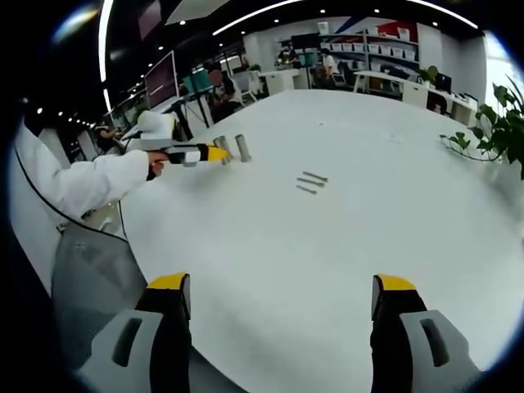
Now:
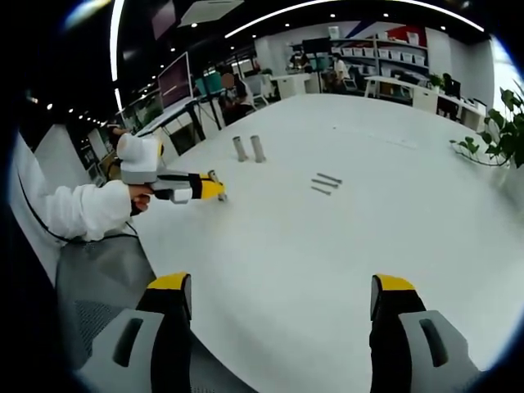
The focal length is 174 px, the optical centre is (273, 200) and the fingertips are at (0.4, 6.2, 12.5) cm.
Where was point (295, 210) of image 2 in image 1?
[282, 210]
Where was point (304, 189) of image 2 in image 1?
[291, 188]
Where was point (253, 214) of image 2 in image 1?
[240, 214]
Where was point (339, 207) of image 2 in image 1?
[327, 206]
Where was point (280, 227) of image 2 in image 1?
[267, 227]
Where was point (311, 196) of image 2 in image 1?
[299, 196]
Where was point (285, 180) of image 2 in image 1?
[271, 179]
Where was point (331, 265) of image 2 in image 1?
[321, 265]
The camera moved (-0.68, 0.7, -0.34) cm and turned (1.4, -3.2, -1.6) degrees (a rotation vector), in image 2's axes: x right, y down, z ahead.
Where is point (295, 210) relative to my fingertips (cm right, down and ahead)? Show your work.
Same point in image 1: (282, 210)
Lens distortion: small
With the camera's turn undone = (282, 210) rotated by (-1.4, 3.2, 1.6) degrees = (291, 215)
Disparity in y = 215 - 210 = 5 px, too small to triangulate
Depth ≈ 27.3 cm
Right of the camera ≈ 3.6 cm
Down from the camera ≈ 1.5 cm
Offset = (right, down, depth) - fingertips = (3.6, 1.5, 27.3) - (0.4, 6.2, 12.5) = (3.2, -4.7, 14.8) cm
Between the fingers? no
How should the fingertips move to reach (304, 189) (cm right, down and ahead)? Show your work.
Same point in image 1: (291, 188)
Lens distortion: small
With the camera's turn undone = (291, 188) rotated by (-1.4, 3.2, 1.6) degrees = (301, 193)
Disparity in y = 193 - 189 = 4 px, too small to triangulate
Depth ≈ 30.4 cm
Right of the camera ≈ 5.6 cm
Down from the camera ≈ -2.0 cm
Offset = (right, down, depth) - fingertips = (5.6, -2.0, 30.4) - (0.4, 6.2, 12.5) = (5.2, -8.2, 17.9) cm
Between the fingers? no
